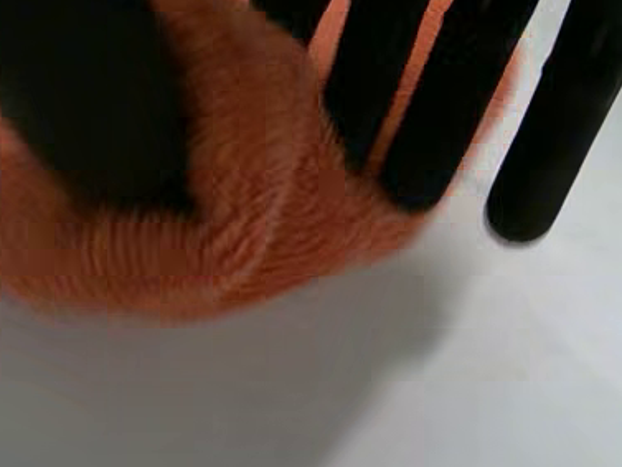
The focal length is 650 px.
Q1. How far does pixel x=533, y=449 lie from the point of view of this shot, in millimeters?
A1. 159 mm

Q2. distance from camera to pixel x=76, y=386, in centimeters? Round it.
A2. 11 cm

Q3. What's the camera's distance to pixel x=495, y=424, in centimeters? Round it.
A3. 16 cm

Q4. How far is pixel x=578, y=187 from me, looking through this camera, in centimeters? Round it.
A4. 27 cm

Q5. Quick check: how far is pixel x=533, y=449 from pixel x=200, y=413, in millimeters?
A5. 87 mm

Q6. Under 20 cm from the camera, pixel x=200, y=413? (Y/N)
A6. Y

